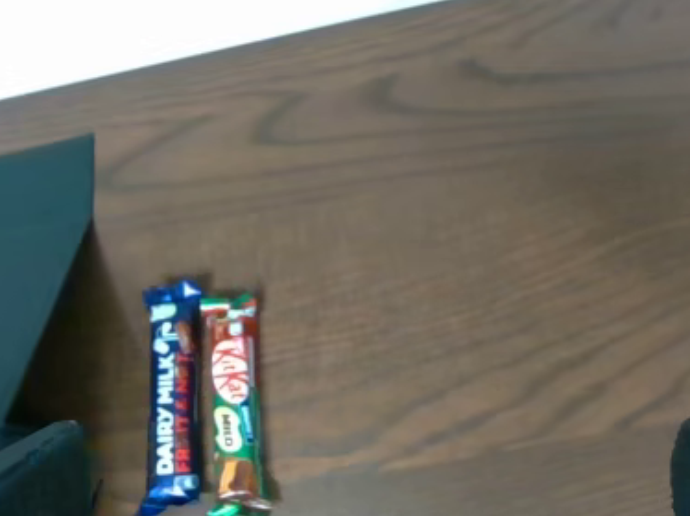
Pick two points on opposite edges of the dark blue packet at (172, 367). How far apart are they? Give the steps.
Actual size ≈ 14.1 cm
Edge pixels: (168, 504), (176, 282)
Size in the image = √((176 - 168)² + (504 - 282)²) = 222 px
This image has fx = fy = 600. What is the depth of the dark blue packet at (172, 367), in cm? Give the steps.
Distance = focal length × actual size / size in the image = 600 × 14.1 / 222 = 38.1 cm
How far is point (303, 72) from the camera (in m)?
0.485
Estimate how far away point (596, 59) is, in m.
0.450
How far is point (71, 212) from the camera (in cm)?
46.4
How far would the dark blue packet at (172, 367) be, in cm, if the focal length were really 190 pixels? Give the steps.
Distance = focal length × actual size / size in the image = 190 × 14.1 / 222 = 12.1 cm
